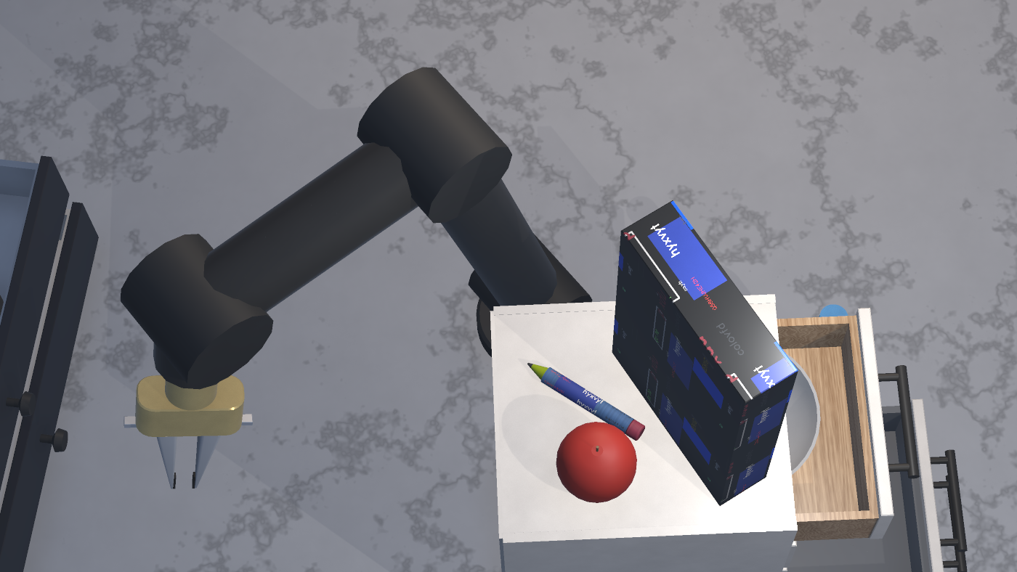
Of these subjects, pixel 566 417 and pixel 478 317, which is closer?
pixel 566 417

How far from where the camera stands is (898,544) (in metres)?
2.353

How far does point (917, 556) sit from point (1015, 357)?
0.356 metres

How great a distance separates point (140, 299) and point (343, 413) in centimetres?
59.4

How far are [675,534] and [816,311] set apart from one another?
0.653 m

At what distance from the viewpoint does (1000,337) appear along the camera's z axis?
2.555 m

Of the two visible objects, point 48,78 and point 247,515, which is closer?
point 247,515

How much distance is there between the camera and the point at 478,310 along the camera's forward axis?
8.350 feet

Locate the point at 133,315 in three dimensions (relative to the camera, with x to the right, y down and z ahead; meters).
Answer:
(-0.349, 0.027, 1.997)

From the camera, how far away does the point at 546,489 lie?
6.591 ft

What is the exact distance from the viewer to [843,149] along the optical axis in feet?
8.714

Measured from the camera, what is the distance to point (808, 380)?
209.1 centimetres

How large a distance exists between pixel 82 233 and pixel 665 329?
94.6cm

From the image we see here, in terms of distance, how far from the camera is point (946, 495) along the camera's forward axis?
2.481 meters

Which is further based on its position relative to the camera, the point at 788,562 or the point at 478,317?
the point at 478,317

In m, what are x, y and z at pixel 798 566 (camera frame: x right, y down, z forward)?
(0.317, 0.307, 2.346)

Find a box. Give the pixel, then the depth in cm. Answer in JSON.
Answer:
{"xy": [699, 353], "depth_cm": 178.2}

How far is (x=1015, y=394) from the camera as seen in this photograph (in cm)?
252.7
